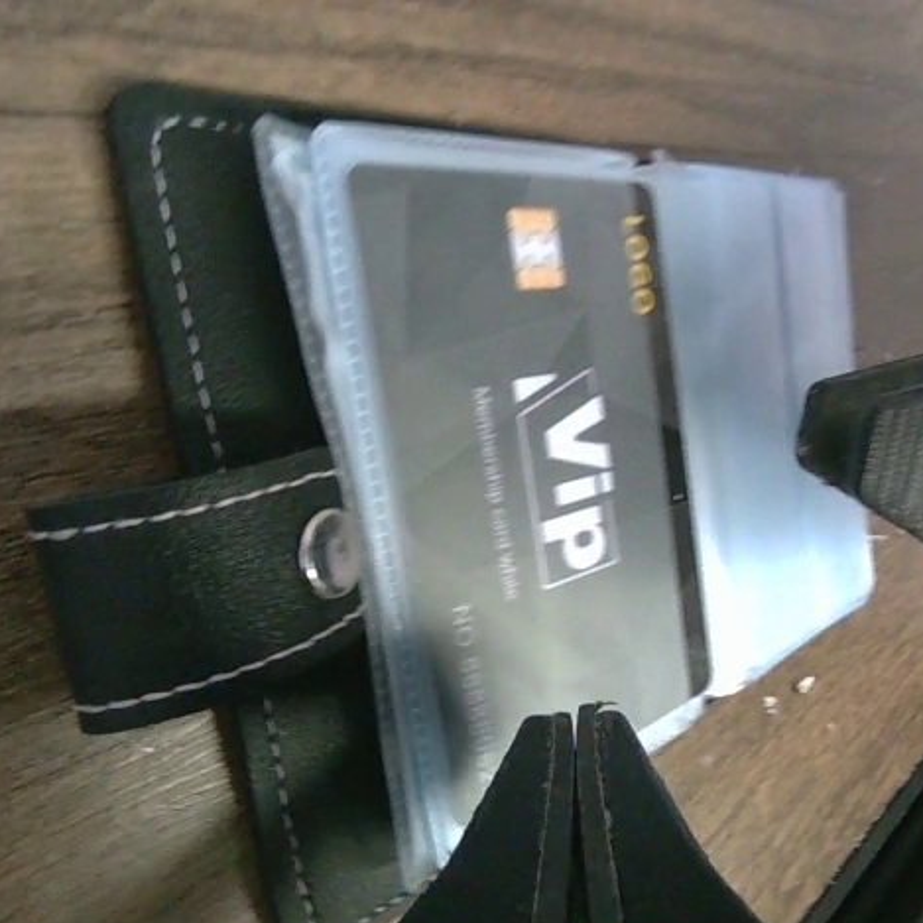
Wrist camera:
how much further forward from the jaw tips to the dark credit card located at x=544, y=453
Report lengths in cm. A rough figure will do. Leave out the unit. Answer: 3
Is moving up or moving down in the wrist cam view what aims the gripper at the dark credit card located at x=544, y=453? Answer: up
